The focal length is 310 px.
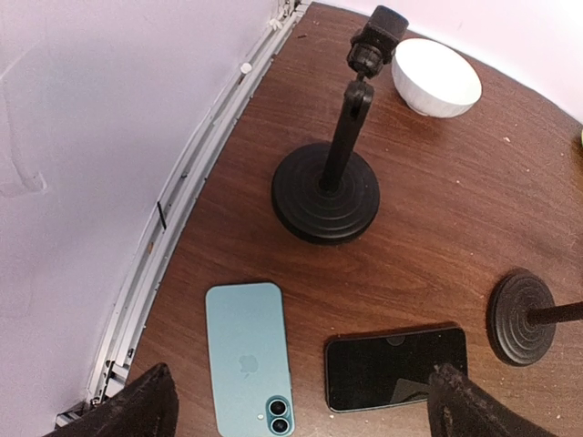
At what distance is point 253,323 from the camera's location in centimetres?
26.6

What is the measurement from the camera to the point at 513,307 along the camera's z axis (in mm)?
274

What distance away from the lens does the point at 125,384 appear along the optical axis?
0.241 metres

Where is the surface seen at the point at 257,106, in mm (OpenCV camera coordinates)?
(-52, -147, 353)

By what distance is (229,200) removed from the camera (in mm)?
311

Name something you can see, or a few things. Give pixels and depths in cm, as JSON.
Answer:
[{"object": "black phone", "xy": [396, 367], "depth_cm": 25.9}, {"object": "empty black stand", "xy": [326, 191], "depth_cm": 30.0}, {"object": "teal phone", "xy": [248, 359], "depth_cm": 25.5}, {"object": "white bowl", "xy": [434, 77], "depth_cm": 34.7}]

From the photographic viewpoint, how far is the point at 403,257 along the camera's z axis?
0.996ft

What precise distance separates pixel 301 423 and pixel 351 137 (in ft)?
0.824

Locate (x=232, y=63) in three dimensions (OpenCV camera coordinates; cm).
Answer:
(-9.8, -24.0, 39.8)

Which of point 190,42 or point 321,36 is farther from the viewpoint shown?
point 321,36

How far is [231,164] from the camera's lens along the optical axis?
325 millimetres

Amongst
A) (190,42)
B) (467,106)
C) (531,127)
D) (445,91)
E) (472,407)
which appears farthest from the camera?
(531,127)

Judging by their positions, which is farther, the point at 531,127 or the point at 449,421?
the point at 531,127

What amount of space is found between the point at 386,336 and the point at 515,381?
183 millimetres

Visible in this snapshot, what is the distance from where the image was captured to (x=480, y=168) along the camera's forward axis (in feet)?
1.147

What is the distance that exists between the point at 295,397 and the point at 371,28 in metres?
0.306

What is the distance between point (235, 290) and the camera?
275 mm

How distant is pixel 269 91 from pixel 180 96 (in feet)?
0.372
